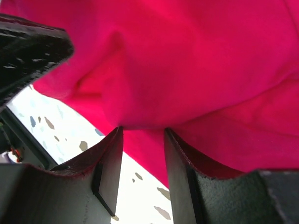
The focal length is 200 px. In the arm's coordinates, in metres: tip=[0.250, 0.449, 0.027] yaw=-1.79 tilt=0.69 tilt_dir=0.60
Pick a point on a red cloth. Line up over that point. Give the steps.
Red cloth: at (190, 51)
Going straight down, the gripper lands at: (143, 131)
Offset right in the picture ≈ 0.031 m
Offset up in the picture ≈ 0.062 m
Picture right, in the arm's axes = (cos(yaw), sin(yaw)) = (cos(-1.79), sin(-1.79)) = (-0.217, -0.976)
Picture up, in the arm's axes = (-sin(yaw), cos(yaw)) = (0.976, -0.217)
Move = offset right × picture right + offset up × picture up = 0.031 × (-0.217, -0.976) + 0.062 × (0.976, -0.217) = (0.054, -0.044) m
New position = tip + move = (0.250, 0.449) + (0.054, -0.044) = (0.304, 0.405) m
Distance to move = √(0.054² + (-0.044)²) = 0.070 m
Already lined up (within 0.02 m)? 0.070 ≥ 0.02, so no
